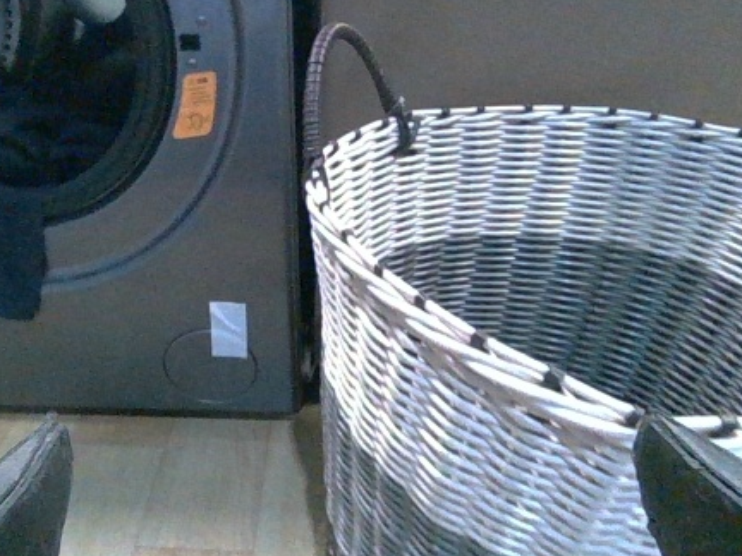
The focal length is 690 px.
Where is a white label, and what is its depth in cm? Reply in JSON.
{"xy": [229, 314], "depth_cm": 67.1}
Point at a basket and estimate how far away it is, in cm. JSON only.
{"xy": [545, 275], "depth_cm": 59.3}
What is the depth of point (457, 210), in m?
0.575
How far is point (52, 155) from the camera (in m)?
0.671
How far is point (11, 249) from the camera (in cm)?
68.7
